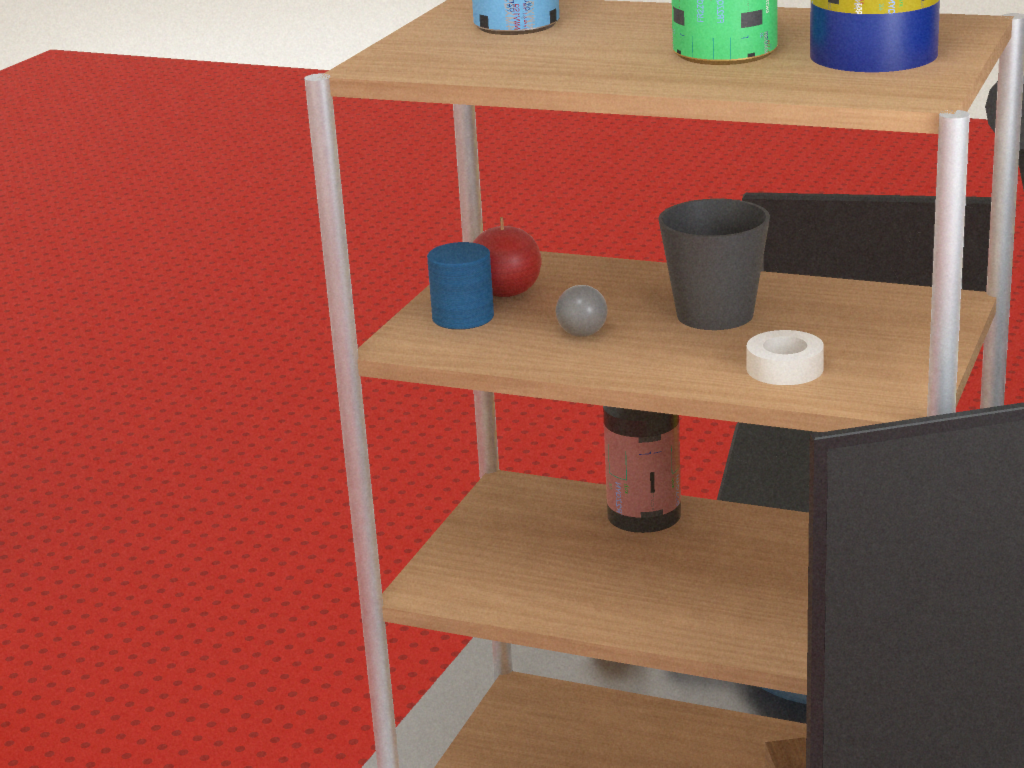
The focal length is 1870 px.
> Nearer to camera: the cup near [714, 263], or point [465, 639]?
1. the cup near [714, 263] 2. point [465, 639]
1
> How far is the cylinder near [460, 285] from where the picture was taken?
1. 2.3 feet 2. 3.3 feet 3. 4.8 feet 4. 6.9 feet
3
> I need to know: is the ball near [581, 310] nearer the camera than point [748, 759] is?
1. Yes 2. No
1
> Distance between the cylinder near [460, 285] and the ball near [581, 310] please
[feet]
0.3 feet.
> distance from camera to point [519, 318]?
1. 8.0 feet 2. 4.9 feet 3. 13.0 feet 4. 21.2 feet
2
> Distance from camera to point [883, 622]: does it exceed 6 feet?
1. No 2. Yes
1
